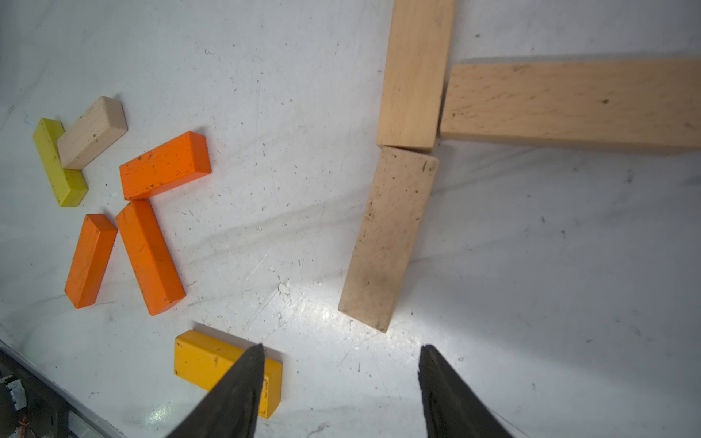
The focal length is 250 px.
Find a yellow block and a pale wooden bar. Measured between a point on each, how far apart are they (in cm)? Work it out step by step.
Yellow block: pixel (205, 364), depth ≈ 17.8 cm
Pale wooden bar: pixel (389, 239), depth ≈ 12.7 cm
Gap across the image ≈ 15.2 cm
Depth gap = 17.8 - 12.7 = 5.1 cm
Distance = √(gap across the image² + depth gap²) = √(15.2² + 5.1²) = 16.0 cm
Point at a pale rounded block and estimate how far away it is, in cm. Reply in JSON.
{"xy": [93, 132], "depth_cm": 22.2}
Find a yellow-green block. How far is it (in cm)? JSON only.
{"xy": [54, 162], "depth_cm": 25.0}
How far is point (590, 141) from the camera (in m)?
0.098
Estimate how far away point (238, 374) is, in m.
0.077
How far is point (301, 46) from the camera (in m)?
0.157
